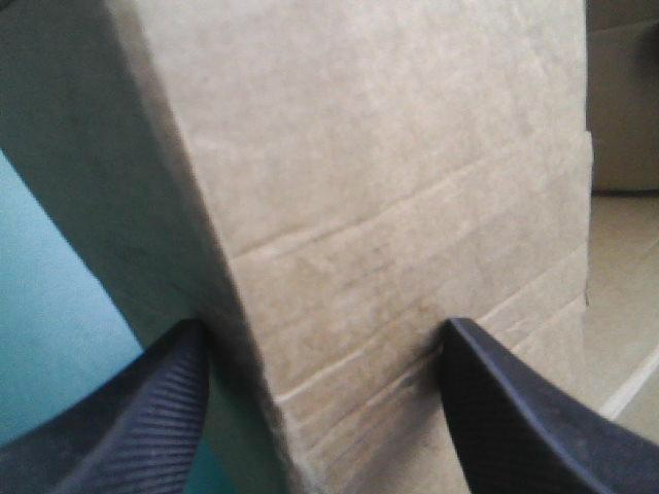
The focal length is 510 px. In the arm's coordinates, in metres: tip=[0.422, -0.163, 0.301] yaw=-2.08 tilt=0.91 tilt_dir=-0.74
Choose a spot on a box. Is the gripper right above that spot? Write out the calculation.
Box: pixel (391, 154)
Where the gripper would land: (332, 355)
Gap right in the picture ≈ 0.001 m
Gap up in the picture ≈ 0.029 m
Picture right, in the arm's axes = (cos(yaw), sin(yaw)) = (cos(-2.08), sin(-2.08)) = (-0.487, -0.873)
Picture up, in the arm's axes = (-sin(yaw), cos(yaw)) = (0.873, -0.487)
Move = gap right * picture right + gap up * picture up = 0.001 * (-0.487, -0.873) + 0.029 * (0.873, -0.487) = (0.025, -0.015) m
Target = tip + move = (0.422, -0.163) + (0.025, -0.015) = (0.447, -0.178) m
Length of the move = sqrt(0.025^2 + (-0.015)^2) = 0.029 m
Lined up (within 0.02 m)? 0.029 >= 0.02, so no
